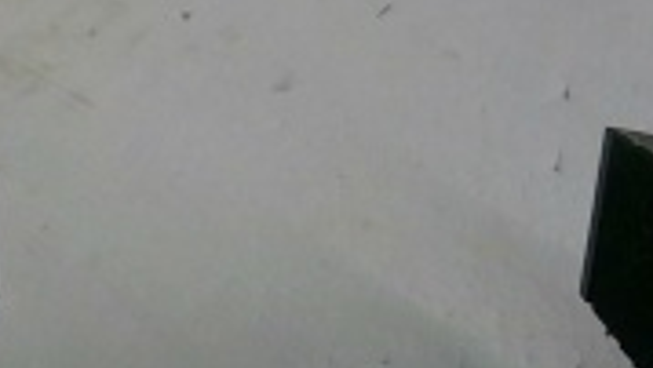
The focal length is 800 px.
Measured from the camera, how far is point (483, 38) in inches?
6.85

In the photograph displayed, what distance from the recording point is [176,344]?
0.126 metres

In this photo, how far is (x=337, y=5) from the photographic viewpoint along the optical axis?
17.9 centimetres

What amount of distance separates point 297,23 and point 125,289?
74mm

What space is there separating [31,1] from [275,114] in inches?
2.72

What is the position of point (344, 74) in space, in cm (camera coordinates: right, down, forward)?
(0.3, -2.3, 16.5)

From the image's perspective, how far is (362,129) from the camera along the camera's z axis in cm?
15.7

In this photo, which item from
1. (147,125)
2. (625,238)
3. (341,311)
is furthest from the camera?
(147,125)

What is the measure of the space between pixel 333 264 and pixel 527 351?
33mm

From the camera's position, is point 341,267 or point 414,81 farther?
point 414,81

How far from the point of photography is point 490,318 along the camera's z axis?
13.2 cm

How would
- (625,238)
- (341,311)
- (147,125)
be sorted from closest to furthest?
(625,238) → (341,311) → (147,125)

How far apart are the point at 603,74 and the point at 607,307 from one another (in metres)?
0.075

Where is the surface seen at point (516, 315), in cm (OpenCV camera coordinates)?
(2.9, 2.1, 13.3)

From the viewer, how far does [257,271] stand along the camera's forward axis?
0.136 m

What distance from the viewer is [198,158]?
15.0cm

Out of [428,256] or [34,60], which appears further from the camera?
[34,60]

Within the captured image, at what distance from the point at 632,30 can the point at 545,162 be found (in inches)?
1.72

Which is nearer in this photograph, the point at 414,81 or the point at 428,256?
the point at 428,256

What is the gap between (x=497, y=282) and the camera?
0.448 ft

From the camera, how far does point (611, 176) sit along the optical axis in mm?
99

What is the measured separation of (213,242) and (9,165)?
45 millimetres

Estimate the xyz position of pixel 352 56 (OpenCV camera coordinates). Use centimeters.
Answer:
(0.5, -2.7, 16.9)
